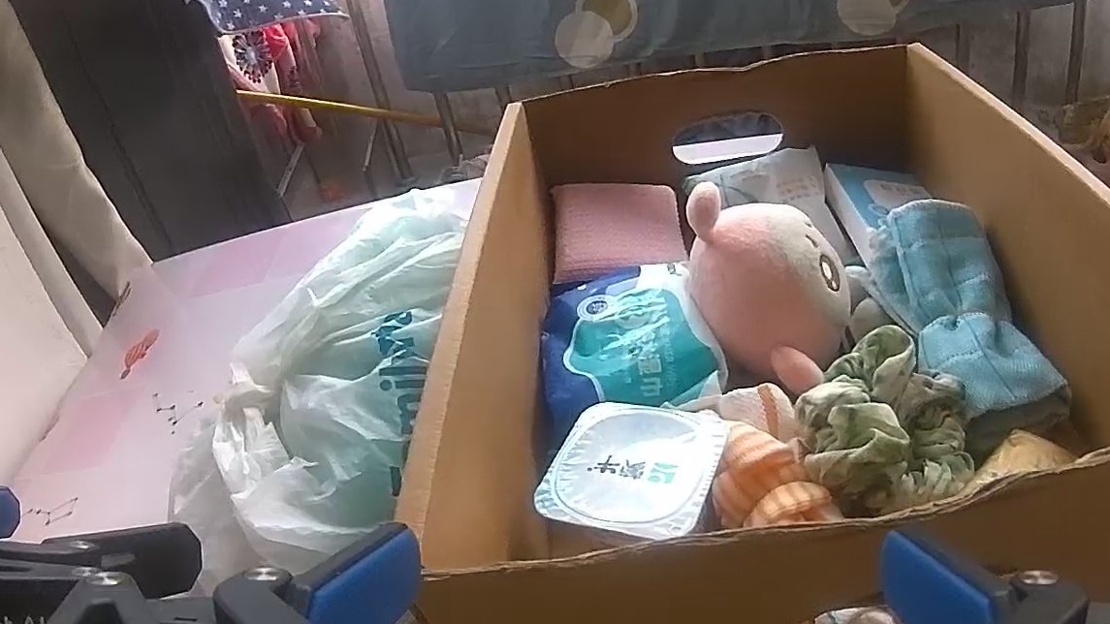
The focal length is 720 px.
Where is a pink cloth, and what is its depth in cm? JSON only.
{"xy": [614, 241], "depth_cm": 43.2}
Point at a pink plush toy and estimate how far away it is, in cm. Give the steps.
Pixel: (774, 275)
Endpoints: (724, 351), (797, 209)
Size in the image = sqrt((797 - 724)^2 + (351 - 209)^2) = 160 px
True size ≈ 7.7 cm
Distance from the camera = focal length * true size / size in the image = 720 * 7.7 / 160 = 34.6 cm
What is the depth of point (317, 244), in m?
0.65
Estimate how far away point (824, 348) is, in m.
0.32
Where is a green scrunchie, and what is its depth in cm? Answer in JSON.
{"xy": [880, 421], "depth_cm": 28.0}
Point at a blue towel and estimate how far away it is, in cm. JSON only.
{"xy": [967, 314], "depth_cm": 32.6}
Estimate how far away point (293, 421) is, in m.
0.30
